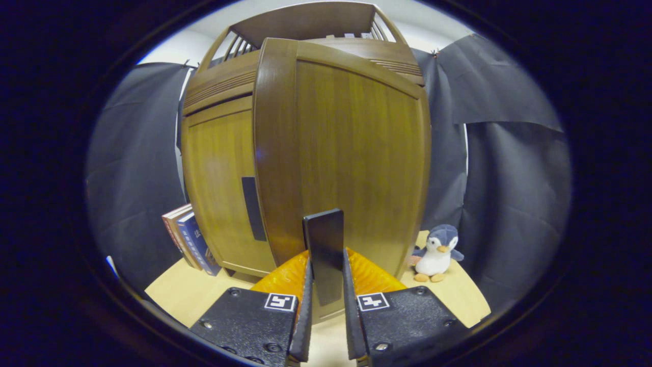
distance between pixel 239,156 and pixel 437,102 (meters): 1.110
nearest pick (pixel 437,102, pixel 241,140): pixel 241,140
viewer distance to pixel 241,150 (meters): 0.287
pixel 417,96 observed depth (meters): 0.193
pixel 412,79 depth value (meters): 0.213
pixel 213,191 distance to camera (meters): 0.319
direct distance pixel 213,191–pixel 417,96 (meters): 0.474
